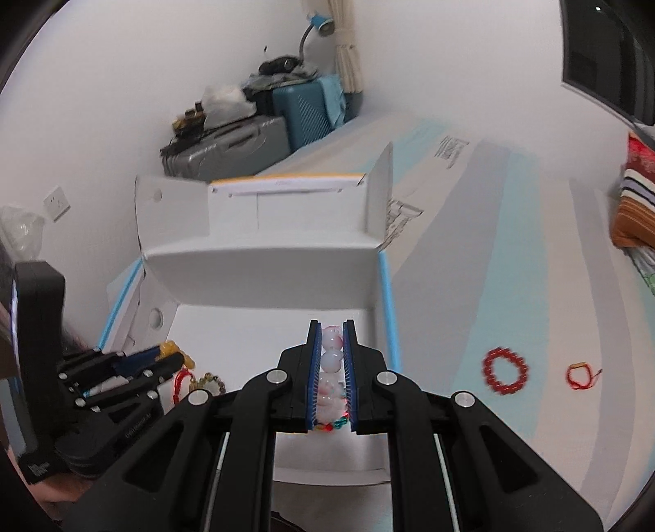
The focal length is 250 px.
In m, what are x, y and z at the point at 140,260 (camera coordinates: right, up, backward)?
(-0.278, 0.010, -0.283)

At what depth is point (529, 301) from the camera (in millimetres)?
346

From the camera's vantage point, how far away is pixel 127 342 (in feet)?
0.795

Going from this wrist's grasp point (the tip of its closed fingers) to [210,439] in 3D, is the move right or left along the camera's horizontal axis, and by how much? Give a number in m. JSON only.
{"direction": "left", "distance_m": 0.040}

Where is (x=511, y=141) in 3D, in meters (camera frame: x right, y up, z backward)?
(0.781, 0.551, -0.806)

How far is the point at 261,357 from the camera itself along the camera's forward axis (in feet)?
1.024

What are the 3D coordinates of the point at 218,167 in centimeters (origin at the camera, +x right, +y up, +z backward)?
(-36.3, 31.2, -69.1)

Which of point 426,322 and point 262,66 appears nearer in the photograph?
point 426,322

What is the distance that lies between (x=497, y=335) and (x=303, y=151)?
84.5 cm

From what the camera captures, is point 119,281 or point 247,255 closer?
point 247,255

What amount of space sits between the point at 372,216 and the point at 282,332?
0.733ft

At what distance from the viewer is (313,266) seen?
0.298m

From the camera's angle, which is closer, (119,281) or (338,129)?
(119,281)

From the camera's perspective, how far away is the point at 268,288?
33.1 cm

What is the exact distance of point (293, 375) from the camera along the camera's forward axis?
0.081 metres

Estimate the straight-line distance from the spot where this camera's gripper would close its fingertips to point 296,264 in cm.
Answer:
17.9

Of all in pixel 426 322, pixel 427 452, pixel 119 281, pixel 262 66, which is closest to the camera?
pixel 427 452

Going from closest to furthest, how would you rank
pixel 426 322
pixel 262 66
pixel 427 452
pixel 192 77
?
pixel 427 452 → pixel 426 322 → pixel 192 77 → pixel 262 66

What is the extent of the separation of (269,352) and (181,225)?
279 mm

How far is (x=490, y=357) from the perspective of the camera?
0.285 meters

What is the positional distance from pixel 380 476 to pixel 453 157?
919mm

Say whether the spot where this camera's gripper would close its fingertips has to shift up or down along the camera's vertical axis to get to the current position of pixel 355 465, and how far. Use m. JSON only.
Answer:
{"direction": "down", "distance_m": 0.181}

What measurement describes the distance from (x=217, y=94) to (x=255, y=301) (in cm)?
75.4

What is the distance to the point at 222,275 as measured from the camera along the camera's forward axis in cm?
31.5

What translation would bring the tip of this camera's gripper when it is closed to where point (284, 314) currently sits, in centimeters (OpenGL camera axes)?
(-7.3, -3.2, -22.9)

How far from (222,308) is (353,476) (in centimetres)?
30.5

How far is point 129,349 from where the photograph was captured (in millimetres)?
243
